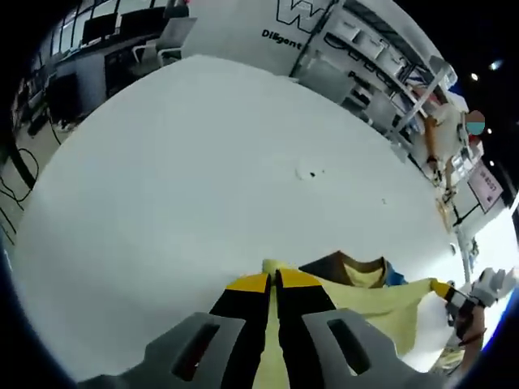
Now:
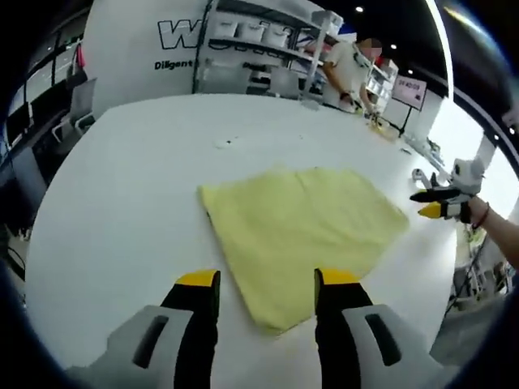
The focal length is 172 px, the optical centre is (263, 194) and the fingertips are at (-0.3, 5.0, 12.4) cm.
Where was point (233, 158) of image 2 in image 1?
[306, 197]
